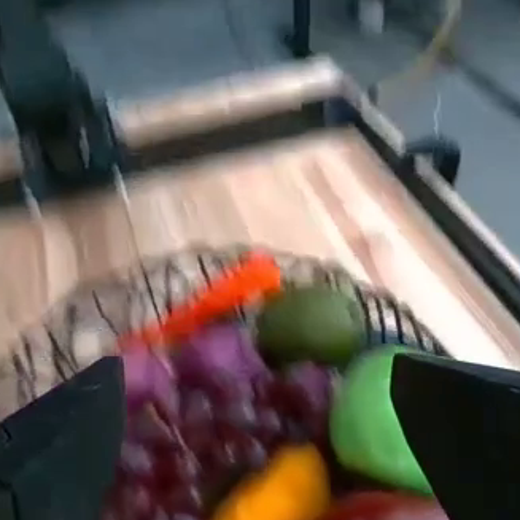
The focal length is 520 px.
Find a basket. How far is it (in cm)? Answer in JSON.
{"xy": [120, 302], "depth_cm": 39.6}
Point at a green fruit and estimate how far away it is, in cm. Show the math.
Location: (368, 436)
Edge pixels: (368, 354), (382, 480)
Size in the image = sqrt((382 - 368)^2 + (480 - 354)^2) = 127 px
Physical size ≈ 6.6 cm
Depth = focal length * physical size / size in the image = 520 * 6.6 / 127 = 27.0 cm
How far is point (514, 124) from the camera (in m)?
2.19
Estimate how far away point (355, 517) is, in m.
0.22
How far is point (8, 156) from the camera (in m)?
0.70
